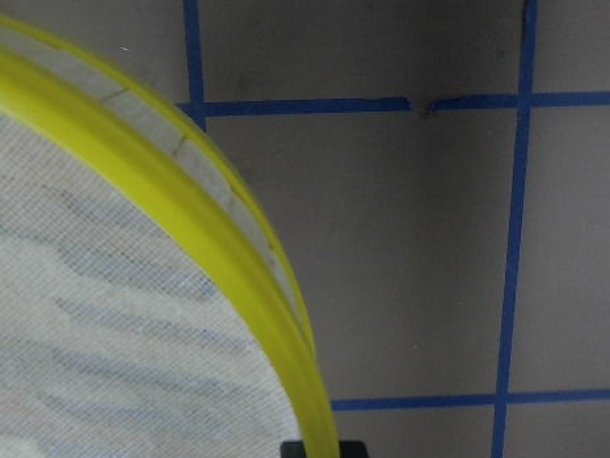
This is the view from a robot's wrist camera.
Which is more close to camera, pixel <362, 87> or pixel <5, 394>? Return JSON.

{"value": "pixel <5, 394>"}

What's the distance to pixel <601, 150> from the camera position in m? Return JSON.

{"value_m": 0.460}

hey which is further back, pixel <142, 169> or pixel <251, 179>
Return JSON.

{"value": "pixel <251, 179>"}

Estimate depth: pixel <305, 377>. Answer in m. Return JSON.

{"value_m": 0.128}

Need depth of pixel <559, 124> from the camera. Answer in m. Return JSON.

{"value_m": 0.454}

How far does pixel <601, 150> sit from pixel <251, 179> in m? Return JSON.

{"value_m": 0.261}

